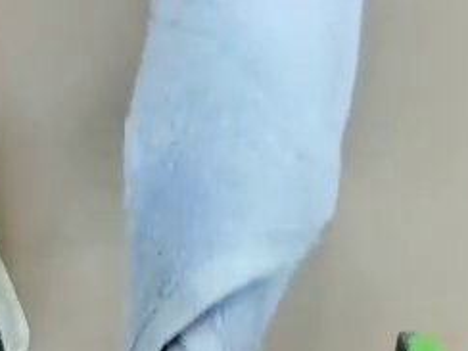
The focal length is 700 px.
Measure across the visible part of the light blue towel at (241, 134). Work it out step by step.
Physical size ≈ 6.2 cm
Endpoints: (129, 117), (340, 149)
Apparent size = sqrt((340 - 129)^2 + (149 - 117)^2) = 213 px
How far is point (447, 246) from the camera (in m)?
0.331
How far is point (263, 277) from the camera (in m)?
0.150
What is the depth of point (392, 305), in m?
0.337
